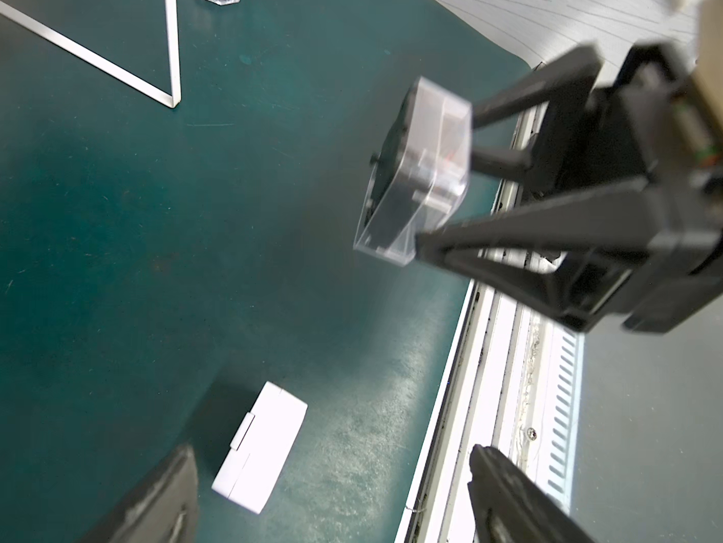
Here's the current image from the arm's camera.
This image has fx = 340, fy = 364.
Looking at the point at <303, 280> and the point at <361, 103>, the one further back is the point at <361, 103>.
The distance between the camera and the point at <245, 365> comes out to 261mm.
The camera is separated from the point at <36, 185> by 247mm.
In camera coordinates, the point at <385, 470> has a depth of 274mm.
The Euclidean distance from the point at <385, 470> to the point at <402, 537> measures 44mm.
